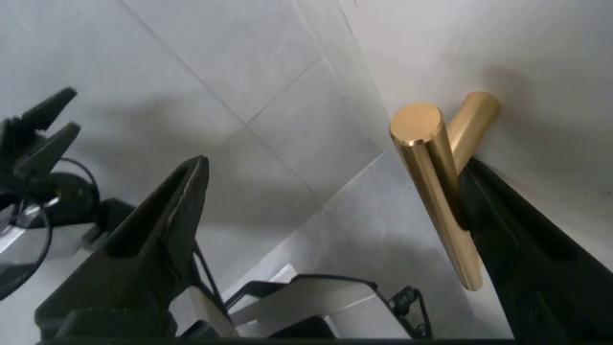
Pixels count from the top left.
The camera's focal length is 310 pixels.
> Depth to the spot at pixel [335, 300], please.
58.1 cm.
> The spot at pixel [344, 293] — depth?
58.7 cm.
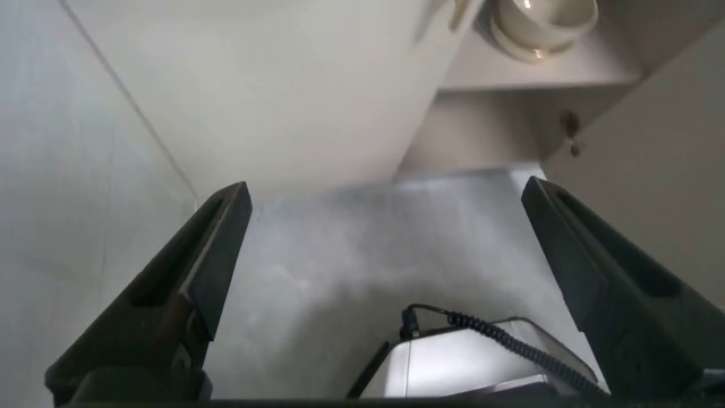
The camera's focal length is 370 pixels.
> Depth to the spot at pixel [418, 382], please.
55.8 cm.
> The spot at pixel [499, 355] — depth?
59.0 cm.
